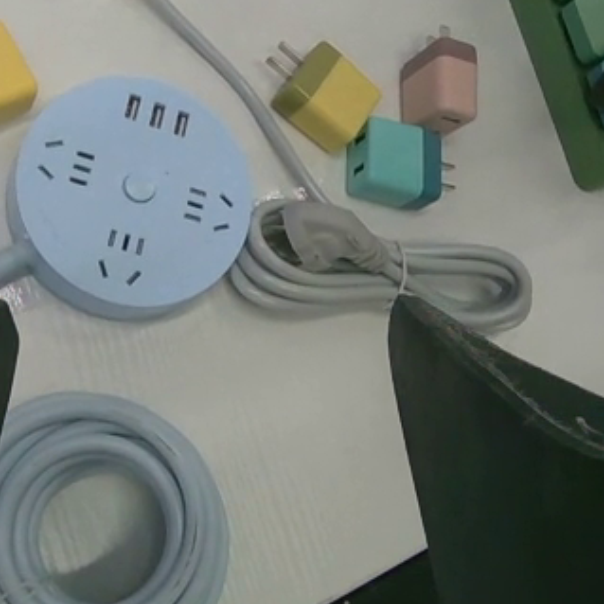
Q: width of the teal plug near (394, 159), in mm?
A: Approx. 51mm
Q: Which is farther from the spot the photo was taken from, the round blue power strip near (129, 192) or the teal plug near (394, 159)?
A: The teal plug
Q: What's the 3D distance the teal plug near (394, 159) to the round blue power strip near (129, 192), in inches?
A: Approx. 5.8in
